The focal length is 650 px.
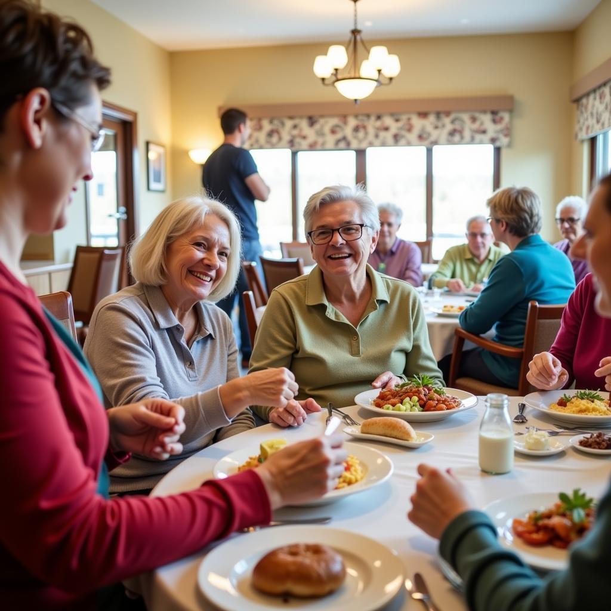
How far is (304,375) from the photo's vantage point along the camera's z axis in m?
1.92

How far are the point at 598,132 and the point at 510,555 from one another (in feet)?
21.2

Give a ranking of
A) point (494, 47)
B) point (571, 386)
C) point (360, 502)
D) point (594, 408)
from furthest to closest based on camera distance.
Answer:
point (494, 47) > point (571, 386) > point (594, 408) > point (360, 502)

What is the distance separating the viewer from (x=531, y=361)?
173cm

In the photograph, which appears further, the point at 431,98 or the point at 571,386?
the point at 431,98

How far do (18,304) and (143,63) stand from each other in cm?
722

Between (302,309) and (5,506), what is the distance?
1.27 m

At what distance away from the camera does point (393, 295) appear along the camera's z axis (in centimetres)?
204

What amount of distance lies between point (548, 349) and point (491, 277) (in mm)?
631

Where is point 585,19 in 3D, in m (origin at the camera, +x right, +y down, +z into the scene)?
(2.90, -2.96, 6.74)

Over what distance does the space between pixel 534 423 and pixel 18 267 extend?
1.15m

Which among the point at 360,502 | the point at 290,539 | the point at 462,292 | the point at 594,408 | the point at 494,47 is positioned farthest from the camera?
the point at 494,47

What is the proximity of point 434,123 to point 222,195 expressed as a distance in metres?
3.27

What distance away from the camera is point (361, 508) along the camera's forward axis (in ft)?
3.49

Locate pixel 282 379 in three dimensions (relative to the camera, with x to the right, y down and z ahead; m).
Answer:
(-0.05, 0.16, 1.41)

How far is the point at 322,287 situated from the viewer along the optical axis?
6.55 feet

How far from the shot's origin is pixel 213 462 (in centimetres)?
127

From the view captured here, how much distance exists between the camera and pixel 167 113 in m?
8.01

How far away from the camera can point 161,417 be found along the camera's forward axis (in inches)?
43.6

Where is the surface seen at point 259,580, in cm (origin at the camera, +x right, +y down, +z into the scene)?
(-6, 34, 80)

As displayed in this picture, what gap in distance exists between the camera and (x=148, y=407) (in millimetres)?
1161

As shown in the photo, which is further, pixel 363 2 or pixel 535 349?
pixel 363 2

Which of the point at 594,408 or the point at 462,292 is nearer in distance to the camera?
the point at 594,408
